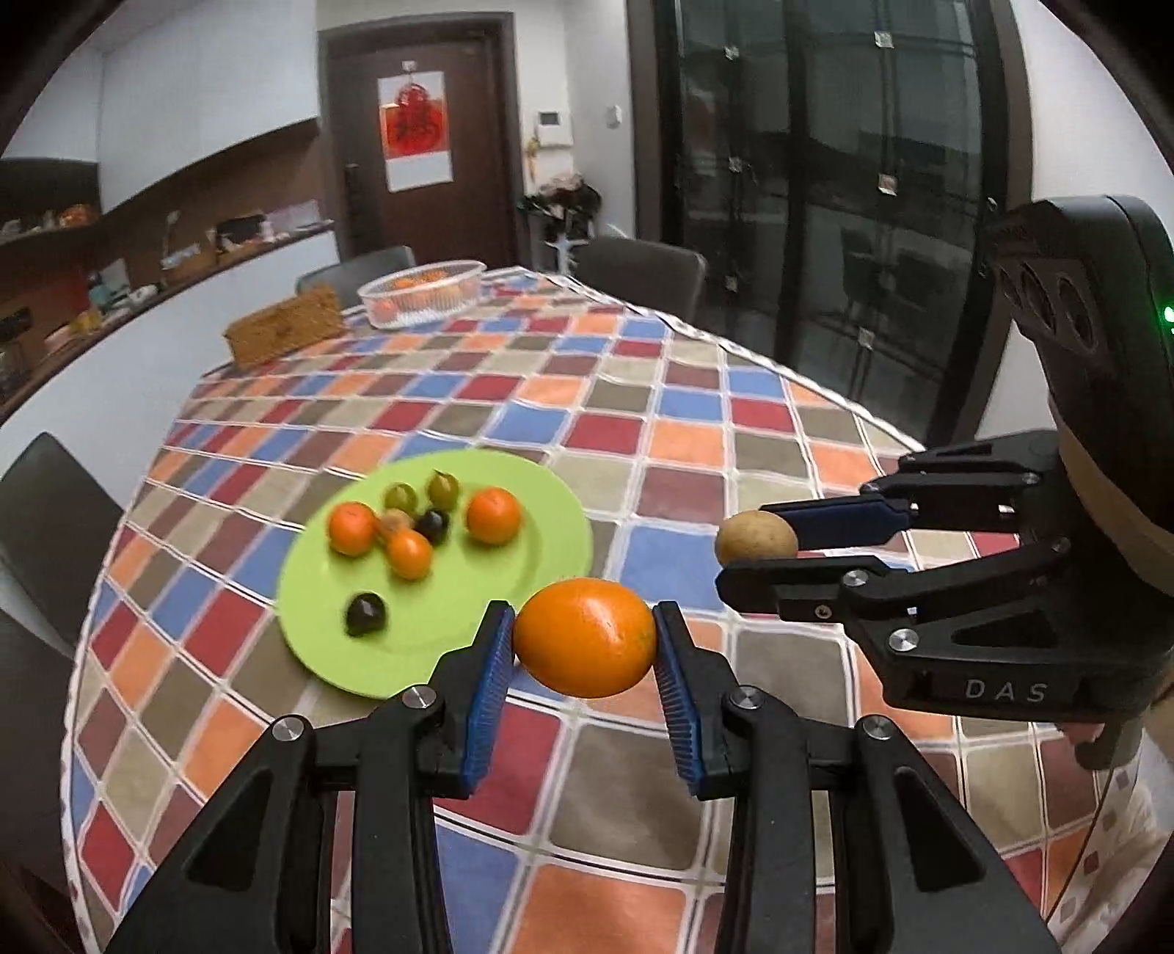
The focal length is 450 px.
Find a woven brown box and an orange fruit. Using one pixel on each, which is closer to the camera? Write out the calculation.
Woven brown box: pixel (295, 323), depth: about 72.1 cm
Orange fruit: pixel (585, 637), depth: about 10.2 cm
Comparison: 10.2 < 72.1
Answer: orange fruit
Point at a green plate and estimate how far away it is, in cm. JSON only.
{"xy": [434, 614], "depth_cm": 26.2}
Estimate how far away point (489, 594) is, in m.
0.274
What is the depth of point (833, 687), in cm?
21.1
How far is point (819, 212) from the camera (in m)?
1.069
